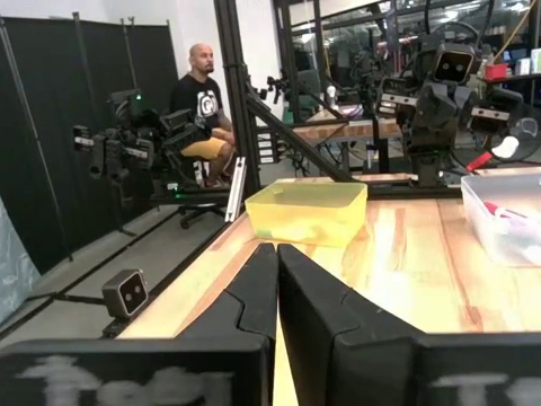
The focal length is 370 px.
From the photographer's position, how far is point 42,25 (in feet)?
7.462

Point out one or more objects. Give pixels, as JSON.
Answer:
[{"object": "person", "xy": [198, 107]}]

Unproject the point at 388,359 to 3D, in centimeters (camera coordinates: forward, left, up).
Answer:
(4.5, -1.4, -1.9)

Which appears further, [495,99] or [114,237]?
[114,237]

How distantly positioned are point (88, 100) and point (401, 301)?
2742 millimetres

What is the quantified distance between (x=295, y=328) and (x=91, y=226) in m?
2.852

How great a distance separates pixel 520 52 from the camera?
11.315ft

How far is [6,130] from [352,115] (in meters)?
1.949

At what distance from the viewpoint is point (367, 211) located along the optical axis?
0.694m

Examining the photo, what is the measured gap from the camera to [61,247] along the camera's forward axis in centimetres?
238.3

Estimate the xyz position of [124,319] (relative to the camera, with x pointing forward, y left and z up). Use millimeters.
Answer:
(438, 179, -143)

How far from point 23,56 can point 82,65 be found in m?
0.435

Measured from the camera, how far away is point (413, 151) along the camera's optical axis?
71.4 cm

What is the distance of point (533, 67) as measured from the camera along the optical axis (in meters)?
3.402

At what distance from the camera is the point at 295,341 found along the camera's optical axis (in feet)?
0.275

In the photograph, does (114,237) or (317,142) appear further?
(114,237)

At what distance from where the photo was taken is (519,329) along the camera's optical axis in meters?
0.360

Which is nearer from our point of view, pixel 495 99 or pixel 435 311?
pixel 435 311
